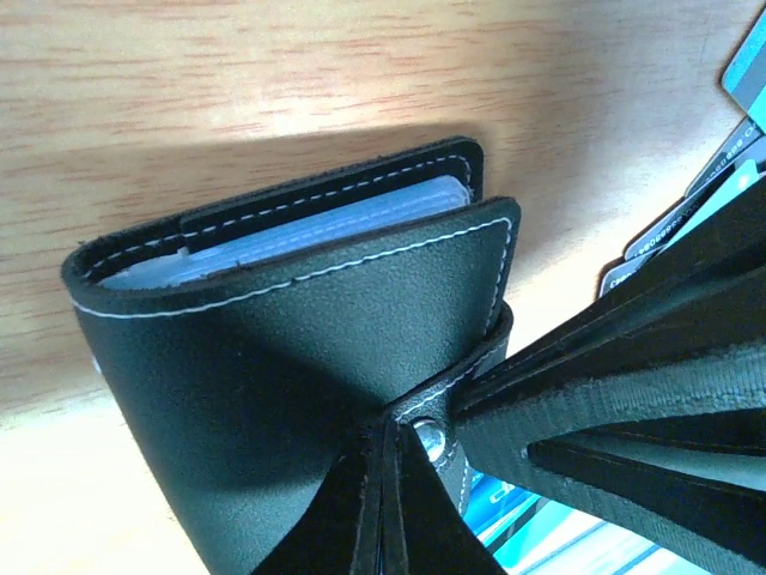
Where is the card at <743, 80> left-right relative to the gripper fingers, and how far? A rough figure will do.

4 in right.

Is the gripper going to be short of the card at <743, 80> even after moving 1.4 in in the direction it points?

Yes.

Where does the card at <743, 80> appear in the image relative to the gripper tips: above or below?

Above.

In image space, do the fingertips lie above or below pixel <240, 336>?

Below.

